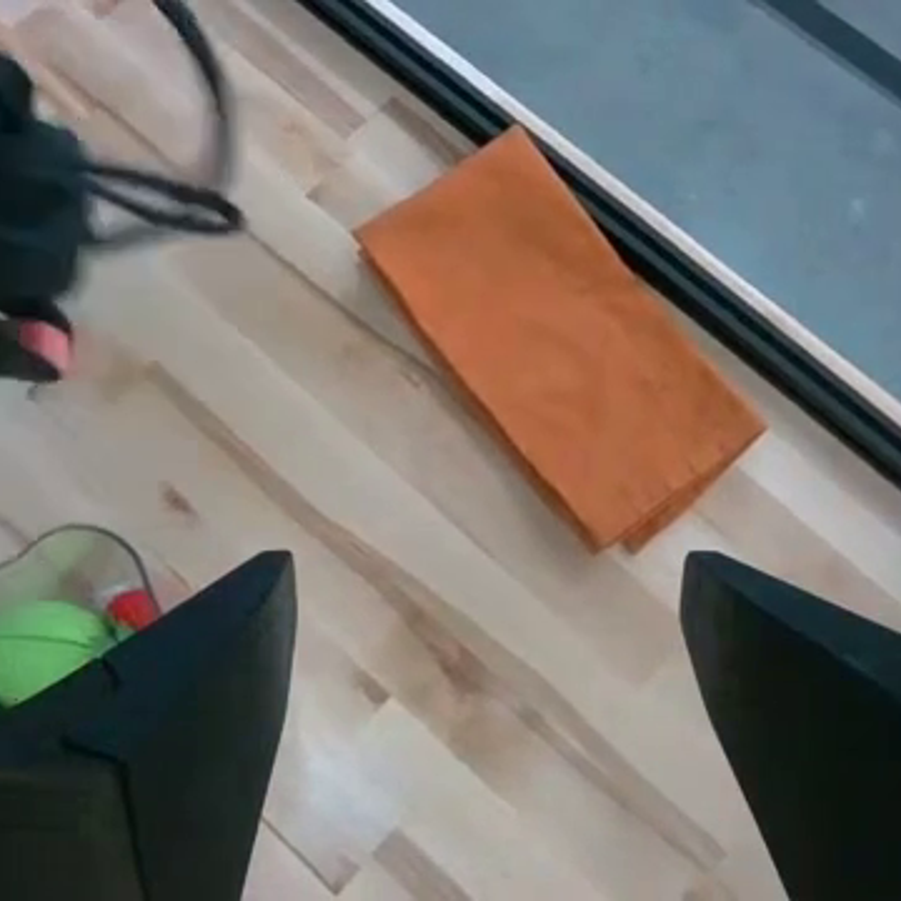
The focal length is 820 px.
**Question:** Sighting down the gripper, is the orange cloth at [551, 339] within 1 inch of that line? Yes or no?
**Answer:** no

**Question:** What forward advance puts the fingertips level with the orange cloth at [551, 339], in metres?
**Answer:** 0.360

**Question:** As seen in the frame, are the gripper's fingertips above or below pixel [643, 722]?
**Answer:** above

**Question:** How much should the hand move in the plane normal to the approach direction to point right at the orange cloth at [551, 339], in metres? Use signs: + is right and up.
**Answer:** (0.053, -0.048)

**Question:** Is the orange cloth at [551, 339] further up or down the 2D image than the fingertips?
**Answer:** up

